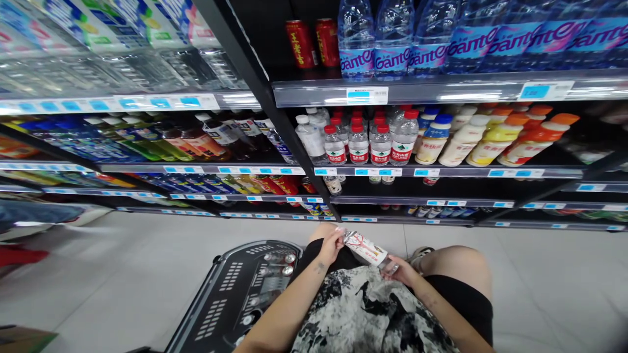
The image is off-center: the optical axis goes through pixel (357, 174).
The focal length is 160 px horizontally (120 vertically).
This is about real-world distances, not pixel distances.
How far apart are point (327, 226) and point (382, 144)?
0.465 meters

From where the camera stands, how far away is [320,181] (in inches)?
24.73

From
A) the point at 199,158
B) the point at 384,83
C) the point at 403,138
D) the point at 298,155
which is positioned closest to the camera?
the point at 384,83

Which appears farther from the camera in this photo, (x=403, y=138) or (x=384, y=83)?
(x=403, y=138)

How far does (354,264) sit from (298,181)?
0.510 metres

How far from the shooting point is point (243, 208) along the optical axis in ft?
3.926

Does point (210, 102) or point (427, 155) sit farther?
point (427, 155)

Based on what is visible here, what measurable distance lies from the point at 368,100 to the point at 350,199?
0.652m

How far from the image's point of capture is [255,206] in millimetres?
1181

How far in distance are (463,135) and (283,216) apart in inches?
46.39

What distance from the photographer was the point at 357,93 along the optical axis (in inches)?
11.78

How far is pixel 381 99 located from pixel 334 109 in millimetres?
242

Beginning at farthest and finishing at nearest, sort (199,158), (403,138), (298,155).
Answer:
(199,158) → (298,155) → (403,138)

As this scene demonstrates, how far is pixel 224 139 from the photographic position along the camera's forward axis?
19.13 inches

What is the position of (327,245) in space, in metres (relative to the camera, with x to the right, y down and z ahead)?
(-0.091, 0.285, 0.470)

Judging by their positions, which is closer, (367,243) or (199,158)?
(367,243)

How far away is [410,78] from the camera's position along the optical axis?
12.57 inches

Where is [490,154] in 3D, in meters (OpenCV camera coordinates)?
(0.380, -0.078, 0.446)

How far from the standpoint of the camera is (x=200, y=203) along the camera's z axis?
3.692 feet

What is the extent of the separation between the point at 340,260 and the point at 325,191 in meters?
0.345

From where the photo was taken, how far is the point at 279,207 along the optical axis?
1.200 m

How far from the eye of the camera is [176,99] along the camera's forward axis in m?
0.331

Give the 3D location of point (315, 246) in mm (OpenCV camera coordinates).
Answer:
(-143, 321, 524)
